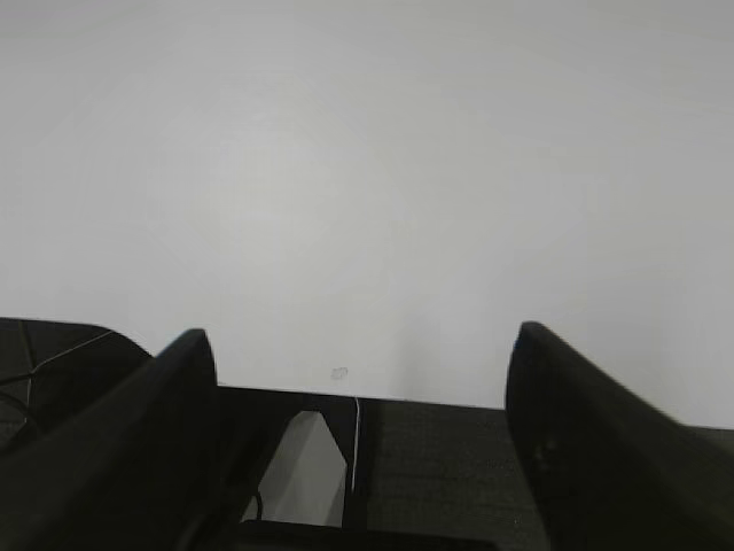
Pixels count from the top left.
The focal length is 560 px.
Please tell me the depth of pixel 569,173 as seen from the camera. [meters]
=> 0.260
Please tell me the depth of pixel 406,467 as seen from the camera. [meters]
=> 1.001
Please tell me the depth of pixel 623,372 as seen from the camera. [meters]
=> 0.256
